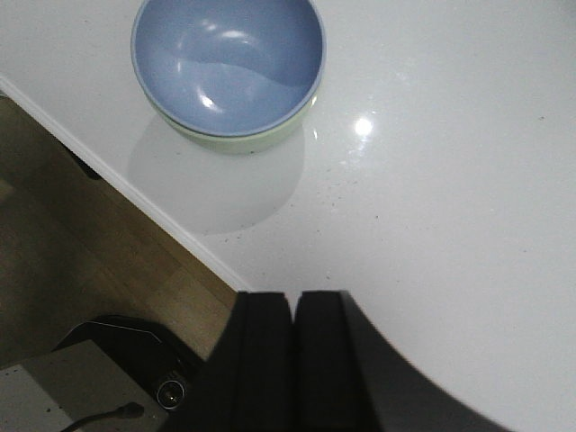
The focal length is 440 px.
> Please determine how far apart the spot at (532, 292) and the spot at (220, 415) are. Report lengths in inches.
Roughly 12.1 inches.
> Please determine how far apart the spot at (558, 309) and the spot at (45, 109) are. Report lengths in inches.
Roughly 16.7 inches.
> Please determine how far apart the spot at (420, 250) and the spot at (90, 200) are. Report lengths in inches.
Roughly 40.5 inches.
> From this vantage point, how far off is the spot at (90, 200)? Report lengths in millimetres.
Roughly 1159 millimetres.
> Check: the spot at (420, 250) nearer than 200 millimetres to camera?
No.
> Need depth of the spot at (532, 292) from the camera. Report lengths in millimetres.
Roughly 317 millimetres.
